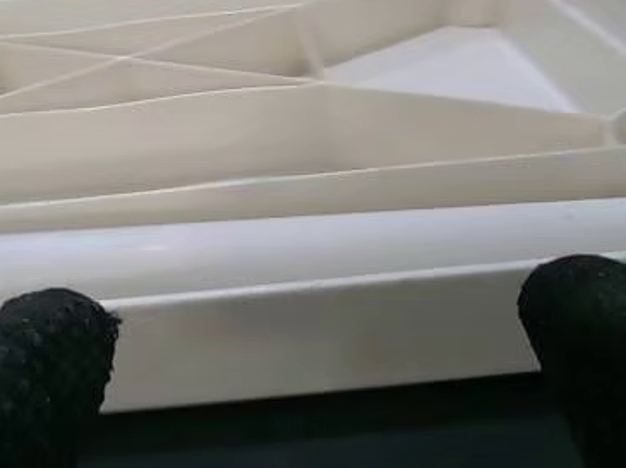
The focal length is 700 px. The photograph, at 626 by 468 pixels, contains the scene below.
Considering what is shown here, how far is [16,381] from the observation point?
71 millimetres

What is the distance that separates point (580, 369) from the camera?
87 mm

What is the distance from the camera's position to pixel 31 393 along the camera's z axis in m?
0.072

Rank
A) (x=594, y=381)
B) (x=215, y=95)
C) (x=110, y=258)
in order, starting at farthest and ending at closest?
(x=215, y=95), (x=110, y=258), (x=594, y=381)

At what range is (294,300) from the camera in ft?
0.494

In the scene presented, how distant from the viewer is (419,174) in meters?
0.178

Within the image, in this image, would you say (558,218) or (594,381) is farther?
(558,218)

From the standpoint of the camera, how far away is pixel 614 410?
0.080 metres

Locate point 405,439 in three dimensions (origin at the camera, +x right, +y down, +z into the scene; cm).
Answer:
(2.4, 5.2, 17.7)

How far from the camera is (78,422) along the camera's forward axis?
3.27 inches

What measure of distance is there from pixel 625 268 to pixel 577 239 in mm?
64

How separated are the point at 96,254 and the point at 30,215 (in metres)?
0.026

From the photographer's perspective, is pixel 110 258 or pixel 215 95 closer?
pixel 110 258

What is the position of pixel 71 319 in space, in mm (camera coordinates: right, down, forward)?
(-30, 11, 86)

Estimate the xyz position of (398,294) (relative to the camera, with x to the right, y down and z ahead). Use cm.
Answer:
(1.9, 1.3, 15.1)

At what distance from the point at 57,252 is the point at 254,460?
72 millimetres

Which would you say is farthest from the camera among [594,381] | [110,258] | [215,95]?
[215,95]

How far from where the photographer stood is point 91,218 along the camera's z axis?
169 millimetres

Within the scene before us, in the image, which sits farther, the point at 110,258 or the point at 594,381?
the point at 110,258

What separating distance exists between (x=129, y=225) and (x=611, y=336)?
0.118m

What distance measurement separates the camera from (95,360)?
9.1 cm

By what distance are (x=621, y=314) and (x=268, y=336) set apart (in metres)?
0.090
